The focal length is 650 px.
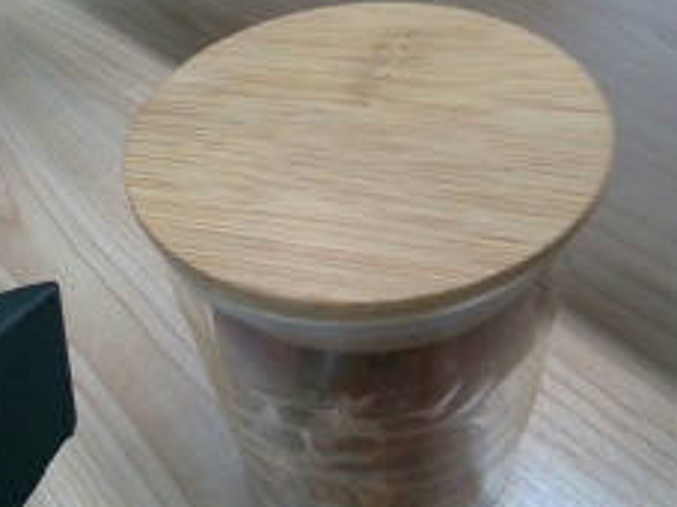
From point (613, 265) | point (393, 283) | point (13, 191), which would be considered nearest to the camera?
point (393, 283)

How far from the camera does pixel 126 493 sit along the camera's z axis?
0.149m

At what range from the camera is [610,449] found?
5.73 inches

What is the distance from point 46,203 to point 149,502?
12.2 cm

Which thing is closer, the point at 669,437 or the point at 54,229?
the point at 669,437

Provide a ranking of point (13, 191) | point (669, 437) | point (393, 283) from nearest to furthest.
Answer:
point (393, 283) < point (669, 437) < point (13, 191)

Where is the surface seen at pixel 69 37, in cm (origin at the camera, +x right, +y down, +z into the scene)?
(-12.9, -10.4, 30.8)

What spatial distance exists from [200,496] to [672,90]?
213 millimetres

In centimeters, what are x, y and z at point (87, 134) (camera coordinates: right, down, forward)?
(-9.8, -4.6, 25.0)

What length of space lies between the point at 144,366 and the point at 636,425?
0.124 m

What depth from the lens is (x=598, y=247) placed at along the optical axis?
0.616ft

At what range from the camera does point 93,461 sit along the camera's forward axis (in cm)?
15.5

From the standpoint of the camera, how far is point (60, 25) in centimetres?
31.7

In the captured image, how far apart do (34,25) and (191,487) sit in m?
0.266

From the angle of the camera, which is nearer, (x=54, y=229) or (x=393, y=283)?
(x=393, y=283)

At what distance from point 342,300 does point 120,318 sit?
0.126 metres

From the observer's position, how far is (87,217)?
216 mm

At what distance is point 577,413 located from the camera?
0.152 m

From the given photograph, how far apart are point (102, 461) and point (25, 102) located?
0.587 feet

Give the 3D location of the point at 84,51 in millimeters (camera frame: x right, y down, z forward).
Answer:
(-117, -93, 296)

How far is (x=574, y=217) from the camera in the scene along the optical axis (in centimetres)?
8.4

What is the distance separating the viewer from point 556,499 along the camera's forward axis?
5.46 inches

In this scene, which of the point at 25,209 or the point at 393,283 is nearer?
the point at 393,283
